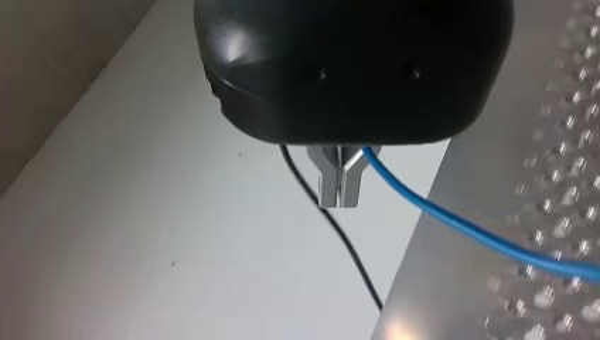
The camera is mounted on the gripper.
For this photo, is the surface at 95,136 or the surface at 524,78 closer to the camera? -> surface at 524,78
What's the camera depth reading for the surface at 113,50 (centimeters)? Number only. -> 203
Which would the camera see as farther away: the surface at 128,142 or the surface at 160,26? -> surface at 160,26
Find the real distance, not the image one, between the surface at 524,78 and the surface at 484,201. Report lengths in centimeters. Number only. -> 10
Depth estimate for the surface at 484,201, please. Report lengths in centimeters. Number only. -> 25
